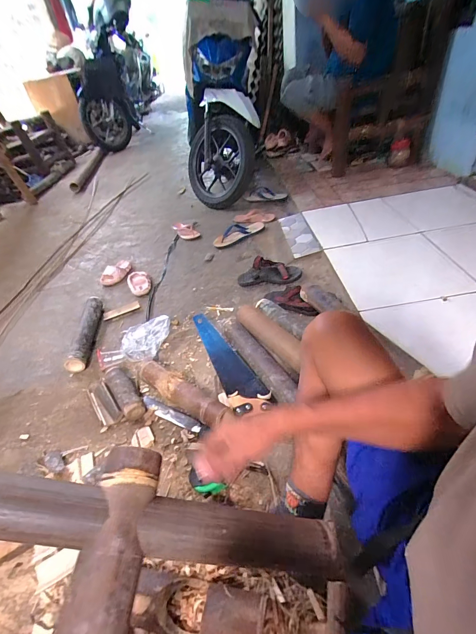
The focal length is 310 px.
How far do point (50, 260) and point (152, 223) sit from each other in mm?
580

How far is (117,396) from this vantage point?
0.90 meters

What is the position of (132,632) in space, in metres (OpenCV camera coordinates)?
(-0.185, 0.555, 0.547)

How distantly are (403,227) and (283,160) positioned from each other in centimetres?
109.2

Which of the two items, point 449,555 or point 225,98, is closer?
point 449,555

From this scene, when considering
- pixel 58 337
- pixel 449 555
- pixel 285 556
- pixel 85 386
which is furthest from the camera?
pixel 58 337

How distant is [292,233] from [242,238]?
0.25 meters

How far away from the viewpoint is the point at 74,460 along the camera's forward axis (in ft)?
2.66

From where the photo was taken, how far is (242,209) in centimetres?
176.2

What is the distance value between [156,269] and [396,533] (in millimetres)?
1279

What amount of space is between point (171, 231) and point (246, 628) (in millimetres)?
1552

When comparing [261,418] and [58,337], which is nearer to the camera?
[261,418]

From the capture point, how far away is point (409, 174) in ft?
5.29

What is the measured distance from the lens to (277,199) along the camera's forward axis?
1767 millimetres

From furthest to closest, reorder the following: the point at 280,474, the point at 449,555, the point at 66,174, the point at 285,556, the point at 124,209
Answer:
the point at 66,174, the point at 124,209, the point at 280,474, the point at 285,556, the point at 449,555

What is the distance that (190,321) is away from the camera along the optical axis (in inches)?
45.67

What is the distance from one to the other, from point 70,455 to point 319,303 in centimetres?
83.6

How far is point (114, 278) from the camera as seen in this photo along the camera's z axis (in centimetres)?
143.4

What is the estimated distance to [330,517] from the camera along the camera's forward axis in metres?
0.64

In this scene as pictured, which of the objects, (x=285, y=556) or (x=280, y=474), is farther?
(x=280, y=474)

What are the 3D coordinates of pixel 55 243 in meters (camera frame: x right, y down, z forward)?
(-1.138, -0.460, 1.943)

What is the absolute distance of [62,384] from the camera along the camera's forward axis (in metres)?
1.02

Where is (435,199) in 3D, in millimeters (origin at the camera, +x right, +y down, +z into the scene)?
(934, -556, 1474)
